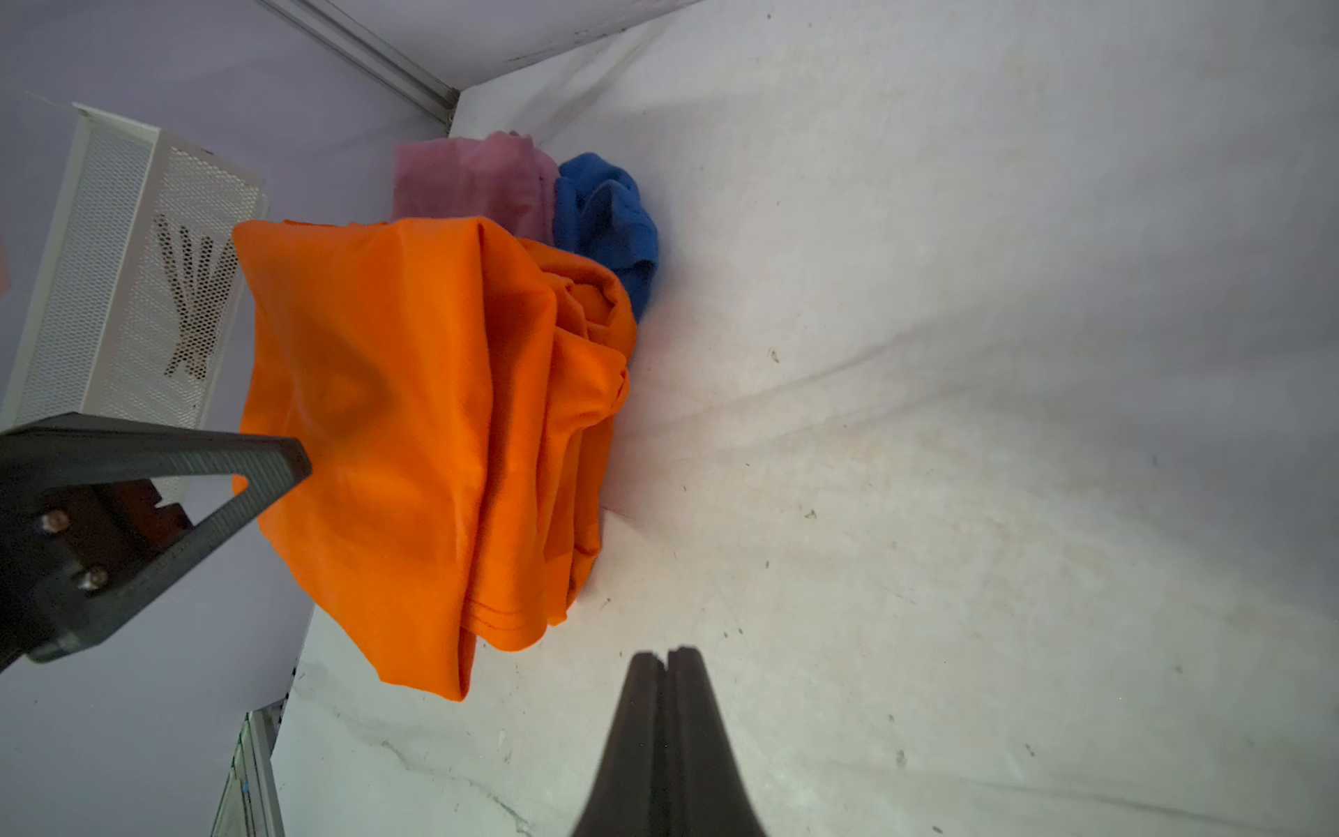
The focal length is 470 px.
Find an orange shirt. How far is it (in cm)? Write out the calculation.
Position in the image: (443, 341)
Opposite edges: (434, 220), (440, 694)
Size in the image = sqrt((440 - 434)^2 + (694 - 220)^2) = 474 px
Real size ≈ 17.4 cm
Depth = focal length * real size / size in the image = 470 * 17.4 / 474 = 17.3 cm
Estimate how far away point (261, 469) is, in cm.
17.0
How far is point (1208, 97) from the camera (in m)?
0.128
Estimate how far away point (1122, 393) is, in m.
0.129
